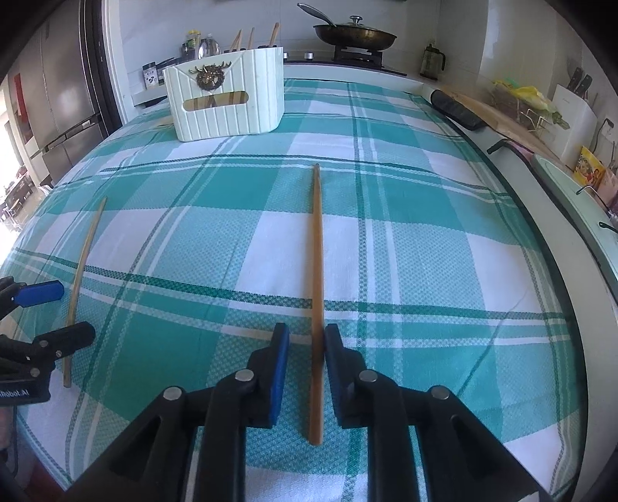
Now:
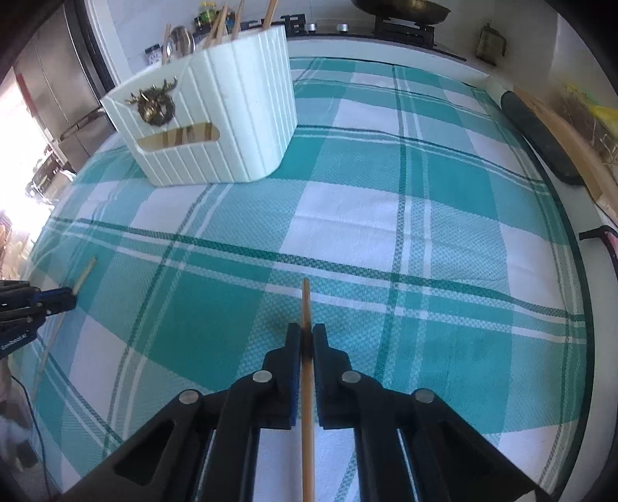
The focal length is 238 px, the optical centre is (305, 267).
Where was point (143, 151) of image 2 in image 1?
[186, 111]
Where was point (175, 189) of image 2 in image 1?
[202, 140]
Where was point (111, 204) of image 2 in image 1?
[139, 156]
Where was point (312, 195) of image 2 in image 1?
[301, 137]
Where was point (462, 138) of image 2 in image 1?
[395, 118]
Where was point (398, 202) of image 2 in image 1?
[353, 139]
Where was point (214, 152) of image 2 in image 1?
[241, 111]
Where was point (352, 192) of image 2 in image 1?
[325, 135]
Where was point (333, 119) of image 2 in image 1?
[307, 110]
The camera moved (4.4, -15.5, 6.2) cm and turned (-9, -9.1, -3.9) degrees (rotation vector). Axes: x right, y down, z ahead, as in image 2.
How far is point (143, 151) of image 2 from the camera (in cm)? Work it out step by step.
In image 1: (186, 111)
Lens distortion: too large to triangulate
Estimated depth ≈ 17.1 cm
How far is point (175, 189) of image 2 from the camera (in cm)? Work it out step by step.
In image 1: (202, 140)
Lens distortion: too large to triangulate
Estimated depth ≈ 21.1 cm
